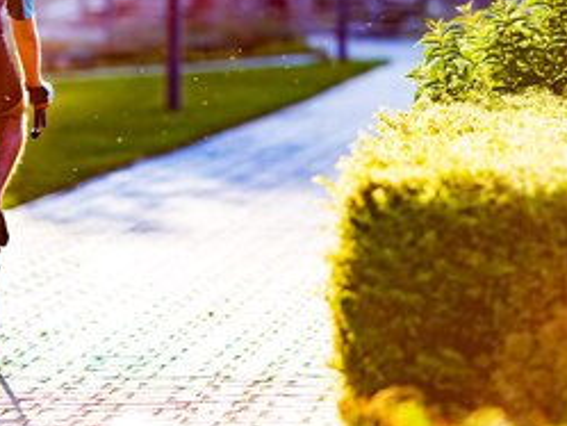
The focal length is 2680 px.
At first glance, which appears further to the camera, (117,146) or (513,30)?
(117,146)

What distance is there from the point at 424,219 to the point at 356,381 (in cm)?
58

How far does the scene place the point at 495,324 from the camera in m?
7.41

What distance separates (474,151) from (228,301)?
5.25 meters

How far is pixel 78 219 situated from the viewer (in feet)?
57.1

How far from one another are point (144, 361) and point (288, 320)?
4.88ft

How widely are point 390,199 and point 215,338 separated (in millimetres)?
4449

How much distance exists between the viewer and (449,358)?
24.4ft

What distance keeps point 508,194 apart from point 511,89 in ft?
14.0

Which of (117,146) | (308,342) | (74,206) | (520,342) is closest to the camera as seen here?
(520,342)

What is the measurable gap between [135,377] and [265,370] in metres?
0.53

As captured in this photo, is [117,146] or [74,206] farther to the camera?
[117,146]

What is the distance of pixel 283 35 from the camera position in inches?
2141

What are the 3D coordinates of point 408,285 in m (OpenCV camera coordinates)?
(0.34, 0.20, 7.40)

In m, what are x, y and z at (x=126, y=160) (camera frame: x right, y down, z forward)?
(-1.32, -0.44, 22.50)

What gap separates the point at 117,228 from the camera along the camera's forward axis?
16783mm

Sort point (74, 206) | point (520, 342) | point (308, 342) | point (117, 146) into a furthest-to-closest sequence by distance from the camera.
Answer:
point (117, 146) → point (74, 206) → point (308, 342) → point (520, 342)

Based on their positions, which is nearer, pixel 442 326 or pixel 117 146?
pixel 442 326

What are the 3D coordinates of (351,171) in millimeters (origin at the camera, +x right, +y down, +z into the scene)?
(190, -114, 7505)

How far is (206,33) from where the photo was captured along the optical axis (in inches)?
2097

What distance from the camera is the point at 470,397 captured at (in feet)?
24.6

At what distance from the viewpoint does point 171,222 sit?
17.4 metres

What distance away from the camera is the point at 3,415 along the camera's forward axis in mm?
9539
